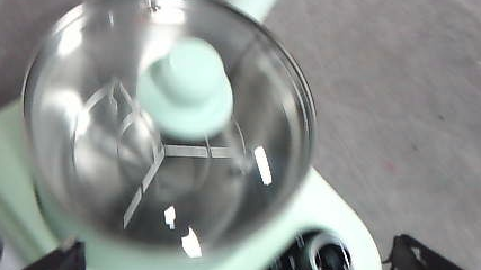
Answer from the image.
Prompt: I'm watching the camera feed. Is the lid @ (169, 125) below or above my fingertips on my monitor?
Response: Above

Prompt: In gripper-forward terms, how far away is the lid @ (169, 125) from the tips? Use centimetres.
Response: 12.9 cm

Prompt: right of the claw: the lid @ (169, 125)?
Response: No

